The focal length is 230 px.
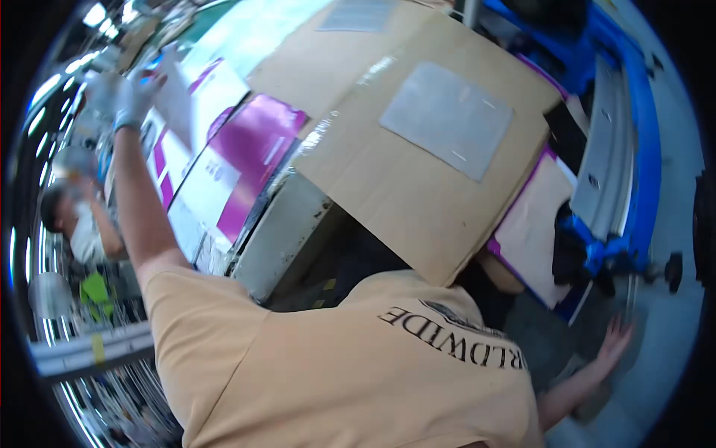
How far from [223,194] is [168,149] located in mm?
410

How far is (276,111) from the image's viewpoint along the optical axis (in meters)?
0.461

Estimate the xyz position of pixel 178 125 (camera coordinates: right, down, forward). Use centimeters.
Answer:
(-64.9, -36.5, 56.2)

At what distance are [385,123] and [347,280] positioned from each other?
1.408ft

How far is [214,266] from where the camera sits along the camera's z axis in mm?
502

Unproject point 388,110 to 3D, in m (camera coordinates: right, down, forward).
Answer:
(0.051, -0.221, 0.393)

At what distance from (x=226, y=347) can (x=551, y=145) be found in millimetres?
593

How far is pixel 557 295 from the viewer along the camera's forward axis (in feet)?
1.066

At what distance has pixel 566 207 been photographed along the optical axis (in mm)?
175

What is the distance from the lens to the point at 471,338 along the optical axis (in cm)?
17.4

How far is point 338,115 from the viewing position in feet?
1.358

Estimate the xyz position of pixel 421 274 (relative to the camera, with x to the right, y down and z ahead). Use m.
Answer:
(0.104, 0.079, 0.379)

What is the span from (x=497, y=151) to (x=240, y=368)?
473 millimetres

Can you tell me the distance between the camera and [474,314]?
311mm

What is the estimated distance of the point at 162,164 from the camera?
0.573 meters

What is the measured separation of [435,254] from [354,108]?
0.311 m

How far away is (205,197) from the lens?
0.507 metres
